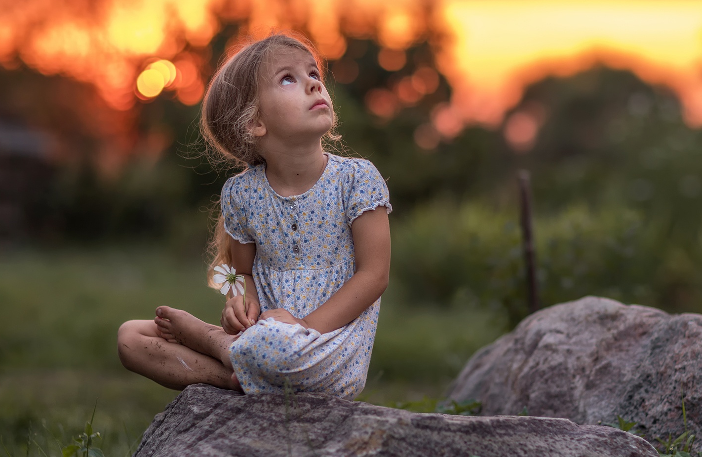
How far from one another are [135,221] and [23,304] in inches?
295

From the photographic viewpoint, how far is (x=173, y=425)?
277 centimetres

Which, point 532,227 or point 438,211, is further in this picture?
point 438,211

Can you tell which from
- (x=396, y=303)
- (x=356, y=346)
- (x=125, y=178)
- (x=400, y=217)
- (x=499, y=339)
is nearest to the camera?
(x=356, y=346)

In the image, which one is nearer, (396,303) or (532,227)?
(532,227)

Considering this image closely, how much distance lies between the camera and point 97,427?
4904 mm

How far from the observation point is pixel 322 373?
2.69 metres

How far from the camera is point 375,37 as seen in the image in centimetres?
1524

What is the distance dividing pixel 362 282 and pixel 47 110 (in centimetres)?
1830

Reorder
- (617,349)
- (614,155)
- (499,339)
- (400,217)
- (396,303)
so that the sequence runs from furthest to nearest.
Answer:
(614,155), (400,217), (396,303), (499,339), (617,349)

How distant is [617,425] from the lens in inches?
119

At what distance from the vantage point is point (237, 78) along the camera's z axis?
290 cm

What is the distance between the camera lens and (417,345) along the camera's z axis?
7161 millimetres

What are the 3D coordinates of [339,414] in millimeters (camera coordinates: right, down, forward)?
(-35, 591, 2578)

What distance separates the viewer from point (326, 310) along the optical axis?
2.72 meters

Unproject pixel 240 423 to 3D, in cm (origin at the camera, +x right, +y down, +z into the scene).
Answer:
(-35, 62, 260)

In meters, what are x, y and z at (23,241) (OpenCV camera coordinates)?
(-5.98, 0.24, 15.37)

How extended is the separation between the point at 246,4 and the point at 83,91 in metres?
4.63

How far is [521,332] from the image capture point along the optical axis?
12.2 ft

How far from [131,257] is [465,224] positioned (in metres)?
7.24

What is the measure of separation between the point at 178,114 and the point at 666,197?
9.16 m

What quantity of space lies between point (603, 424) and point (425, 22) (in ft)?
42.7

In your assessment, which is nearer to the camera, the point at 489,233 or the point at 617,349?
the point at 617,349
